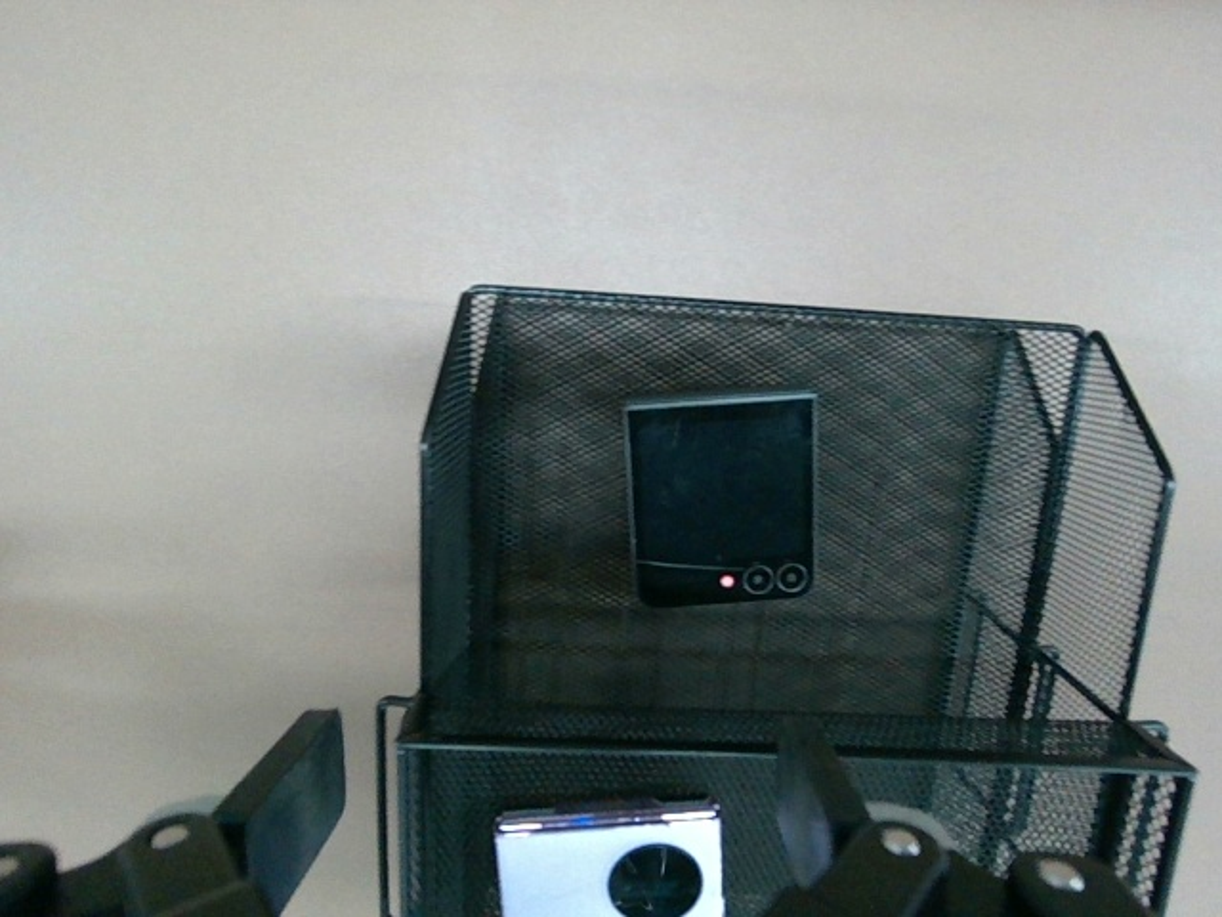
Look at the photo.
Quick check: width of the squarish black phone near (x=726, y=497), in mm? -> Approximately 69 millimetres
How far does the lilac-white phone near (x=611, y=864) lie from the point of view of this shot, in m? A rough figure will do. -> Approximately 0.24 metres
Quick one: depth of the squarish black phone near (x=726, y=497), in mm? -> Approximately 282 millimetres
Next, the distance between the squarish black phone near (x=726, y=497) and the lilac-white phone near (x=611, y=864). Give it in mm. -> Approximately 133 millimetres
